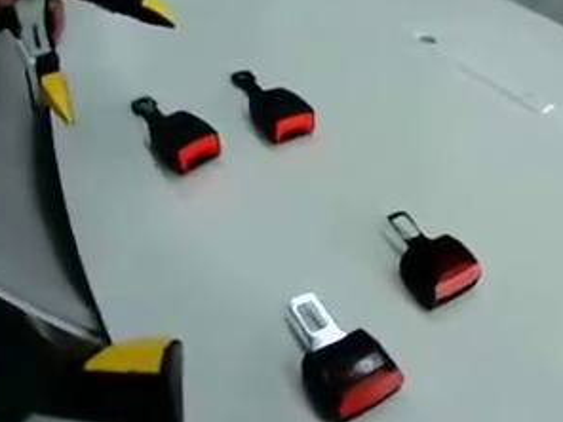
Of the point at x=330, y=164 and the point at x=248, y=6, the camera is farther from the point at x=248, y=6.
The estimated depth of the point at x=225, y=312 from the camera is 27.7 cm.
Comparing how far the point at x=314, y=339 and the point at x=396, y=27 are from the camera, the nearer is the point at x=314, y=339.
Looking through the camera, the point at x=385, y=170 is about 38.2 cm away.
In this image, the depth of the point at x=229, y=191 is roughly 35.9 cm.
